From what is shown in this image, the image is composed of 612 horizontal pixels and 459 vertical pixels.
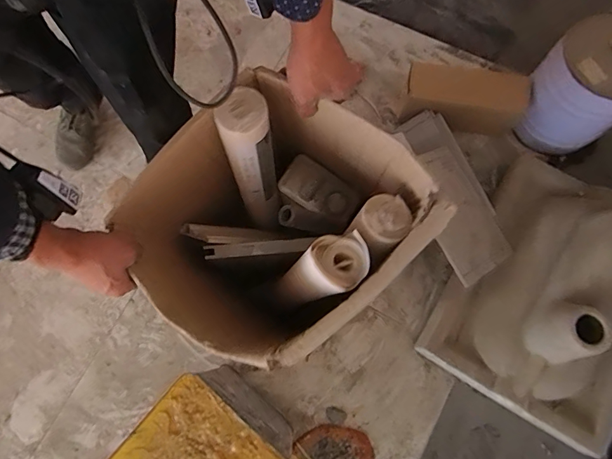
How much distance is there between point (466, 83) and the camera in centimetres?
118.6

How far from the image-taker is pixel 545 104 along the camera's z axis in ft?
3.242

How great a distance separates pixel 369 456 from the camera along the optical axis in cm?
91.5

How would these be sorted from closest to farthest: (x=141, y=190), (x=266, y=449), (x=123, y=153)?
(x=141, y=190)
(x=266, y=449)
(x=123, y=153)

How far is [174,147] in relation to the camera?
1.758 ft

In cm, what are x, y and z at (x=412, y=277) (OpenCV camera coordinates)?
(26.0, 11.9, 102.5)

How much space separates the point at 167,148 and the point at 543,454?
3.296ft

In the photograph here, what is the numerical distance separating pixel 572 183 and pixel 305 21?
87.0cm

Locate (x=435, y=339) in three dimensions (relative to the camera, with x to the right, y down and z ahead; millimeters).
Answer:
(299, 257, 971)

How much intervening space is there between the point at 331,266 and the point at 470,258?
1.675 feet

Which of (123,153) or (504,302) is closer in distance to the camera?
(504,302)

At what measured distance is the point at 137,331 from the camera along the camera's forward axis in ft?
3.202

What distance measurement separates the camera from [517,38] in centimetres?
118.3

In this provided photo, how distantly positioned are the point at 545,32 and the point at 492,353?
86.6 cm

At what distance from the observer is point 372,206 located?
536 millimetres

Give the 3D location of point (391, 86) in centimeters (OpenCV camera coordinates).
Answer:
(23.4, -39.6, 116.5)

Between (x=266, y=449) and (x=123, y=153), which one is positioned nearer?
(x=266, y=449)

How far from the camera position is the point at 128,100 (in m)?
0.586

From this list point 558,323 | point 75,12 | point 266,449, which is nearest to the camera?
point 75,12

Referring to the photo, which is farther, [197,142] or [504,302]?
[504,302]

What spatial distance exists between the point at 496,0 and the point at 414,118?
496 millimetres

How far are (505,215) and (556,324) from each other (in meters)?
0.286

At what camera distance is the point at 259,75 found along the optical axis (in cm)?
52.8
